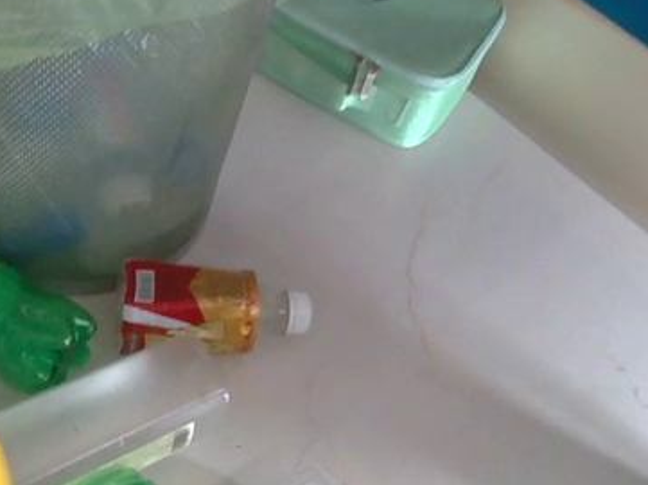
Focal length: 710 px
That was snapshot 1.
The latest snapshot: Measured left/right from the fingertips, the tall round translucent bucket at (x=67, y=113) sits 14.5 cm to the left.
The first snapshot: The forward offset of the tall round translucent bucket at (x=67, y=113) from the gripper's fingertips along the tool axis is 28.5 cm.
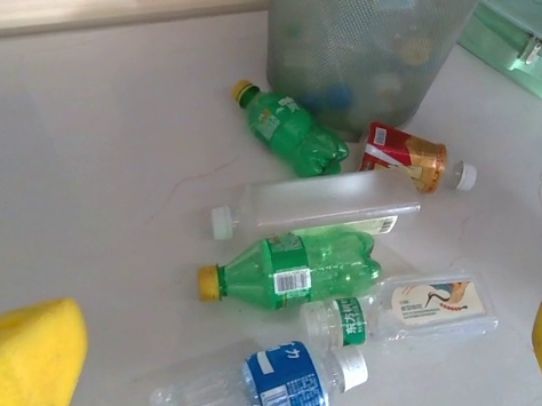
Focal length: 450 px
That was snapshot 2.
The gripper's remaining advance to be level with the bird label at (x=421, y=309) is 20.8 cm.
